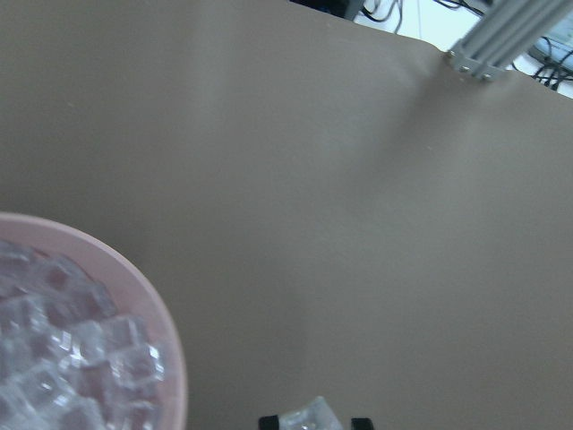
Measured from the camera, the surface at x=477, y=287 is 41.1 cm away.
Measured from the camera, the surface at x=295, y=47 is 45.5 cm away.
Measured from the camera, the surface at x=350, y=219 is 39.4 cm away.
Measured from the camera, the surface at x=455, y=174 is 45.8 cm away.
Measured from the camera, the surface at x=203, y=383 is 30.0 cm away.
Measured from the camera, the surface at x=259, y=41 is 44.2 cm away.
